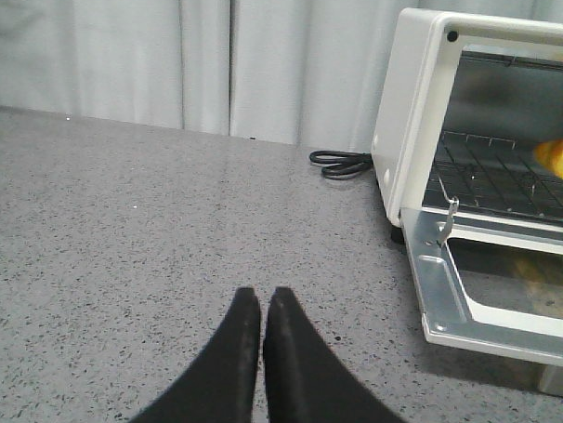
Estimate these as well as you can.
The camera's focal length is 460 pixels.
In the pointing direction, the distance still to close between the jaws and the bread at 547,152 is 31 cm.
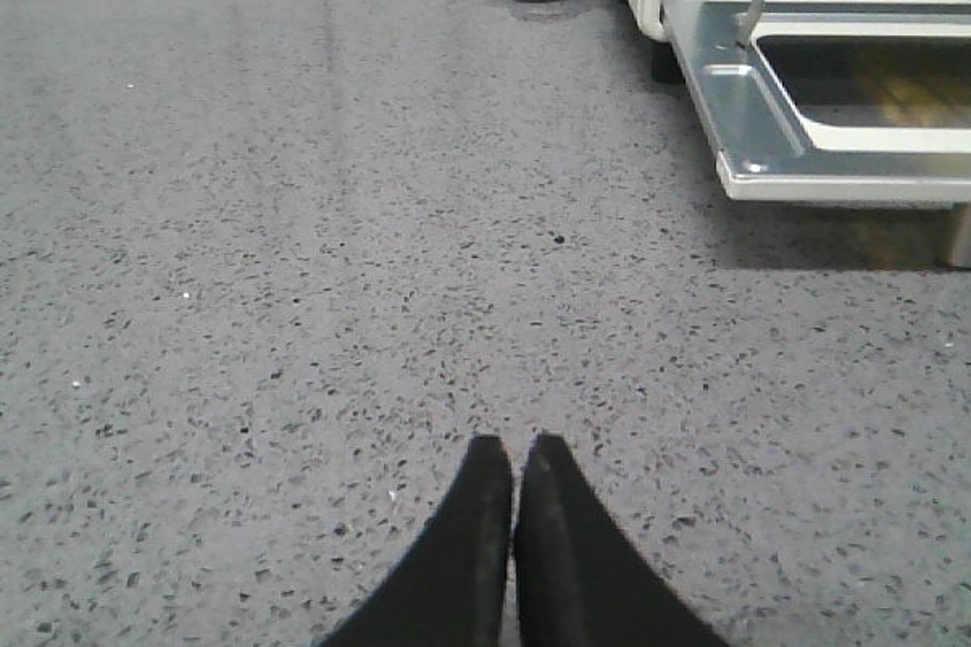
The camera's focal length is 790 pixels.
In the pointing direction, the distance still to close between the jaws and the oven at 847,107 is 26 cm.
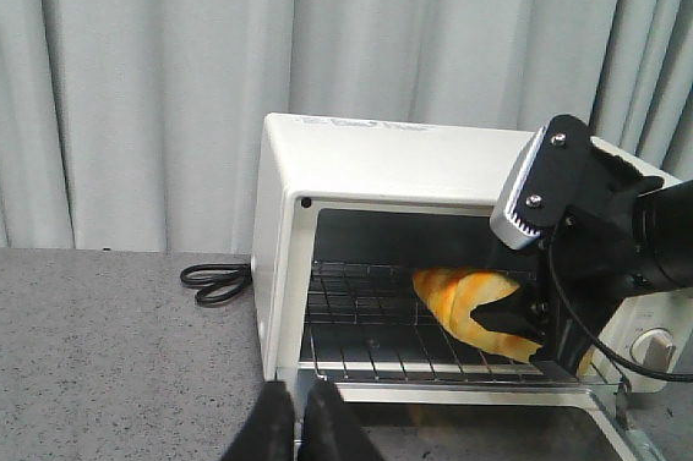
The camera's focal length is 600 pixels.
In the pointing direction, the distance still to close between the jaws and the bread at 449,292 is 34 cm.
